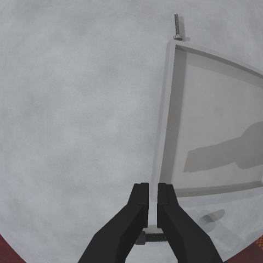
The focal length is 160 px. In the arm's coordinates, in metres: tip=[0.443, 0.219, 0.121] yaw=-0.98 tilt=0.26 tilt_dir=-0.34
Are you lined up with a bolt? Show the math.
Bolt: at (150, 237)
Spot straight below the gripper: (144, 173)
Offset right in the picture ~ 0.005 m
Offset up in the picture ~ -0.083 m
Picture right, in the arm's axes = (cos(yaw), sin(yaw)) = (cos(-0.98), sin(-0.98)) = (0.557, -0.830)
Picture up, in the arm's axes = (-sin(yaw), cos(yaw)) = (0.830, 0.557)
Move = offset right * picture right + offset up * picture up = 0.005 * (0.557, -0.830) + (-0.083) * (0.830, 0.557) = (-0.066, -0.050) m
Goal = tip + move = (0.443, 0.219) + (-0.066, -0.050) = (0.377, 0.169) m
Distance to move = sqrt((-0.066)**2 + (-0.050)**2) = 0.083 m
Lined up (within 0.02 m)? 0.083 >= 0.02, so no
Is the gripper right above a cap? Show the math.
Cap: at (206, 223)
Spot straight below the gripper: (144, 173)
Offset right in the picture ~ 0.078 m
Offset up in the picture ~ -0.074 m
Picture right, in the arm's axes = (cos(yaw), sin(yaw)) = (cos(-0.98), sin(-0.98)) = (0.557, -0.830)
Picture up, in the arm's axes = (-sin(yaw), cos(yaw)) = (0.830, 0.557)
Move = offset right * picture right + offset up * picture up = 0.078 * (0.557, -0.830) + (-0.074) * (0.830, 0.557) = (-0.018, -0.106) m
Goal = tip + move = (0.443, 0.219) + (-0.018, -0.106) = (0.425, 0.113) m
Distance to move = sqrt((-0.018)**2 + (-0.106)**2) = 0.108 m
Lined up (within 0.02 m)? 0.108 >= 0.02, so no
